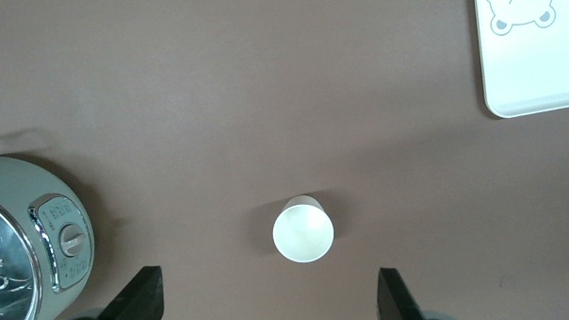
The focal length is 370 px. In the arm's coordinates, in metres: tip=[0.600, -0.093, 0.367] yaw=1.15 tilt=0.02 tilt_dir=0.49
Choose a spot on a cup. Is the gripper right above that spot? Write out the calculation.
Cup: pixel (303, 231)
Where the gripper would land: (282, 166)
Offset right in the picture ~ 0.028 m
Offset up in the picture ~ -0.074 m
Picture right, in the arm's axes = (cos(yaw), sin(yaw)) = (cos(1.15), sin(1.15)) = (0.408, 0.913)
Picture up, in the arm's axes = (-sin(yaw), cos(yaw)) = (-0.913, 0.408)
Move = offset right * picture right + offset up * picture up = 0.028 * (0.408, 0.913) + (-0.074) * (-0.913, 0.408) = (0.079, -0.005) m
New position = tip + move = (0.600, -0.093) + (0.079, -0.005) = (0.679, -0.098) m
Length of the move = sqrt(0.079**2 + (-0.005)**2) = 0.079 m
Lined up (within 0.02 m)? 0.079 >= 0.02, so no
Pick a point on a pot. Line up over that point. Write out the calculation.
Pot: pixel (36, 239)
Where the gripper would land: (282, 166)
Offset right in the picture ~ -0.281 m
Offset up in the picture ~ -0.062 m
Picture right, in the arm's axes = (cos(yaw), sin(yaw)) = (cos(1.15), sin(1.15)) = (0.408, 0.913)
Picture up, in the arm's axes = (-sin(yaw), cos(yaw)) = (-0.913, 0.408)
Move = offset right * picture right + offset up * picture up = -0.281 * (0.408, 0.913) + (-0.062) * (-0.913, 0.408) = (-0.058, -0.282) m
New position = tip + move = (0.600, -0.093) + (-0.058, -0.282) = (0.542, -0.375) m
Length of the move = sqrt((-0.058)**2 + (-0.282)**2) = 0.288 m
Lined up already (within 0.02 m)? 0.288 >= 0.02, so no
